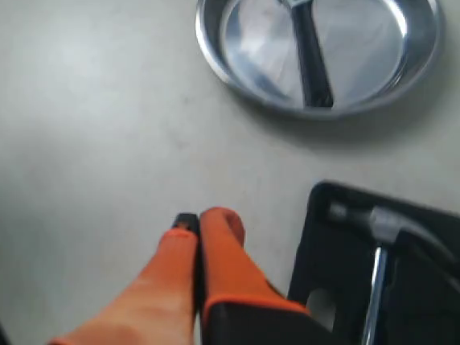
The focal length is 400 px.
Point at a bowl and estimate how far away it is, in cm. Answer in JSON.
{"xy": [363, 31], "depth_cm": 40.4}
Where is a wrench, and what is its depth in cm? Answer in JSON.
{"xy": [309, 35], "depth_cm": 40.4}
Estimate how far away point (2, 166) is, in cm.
40.2
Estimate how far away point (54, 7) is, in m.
0.474
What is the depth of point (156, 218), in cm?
36.3
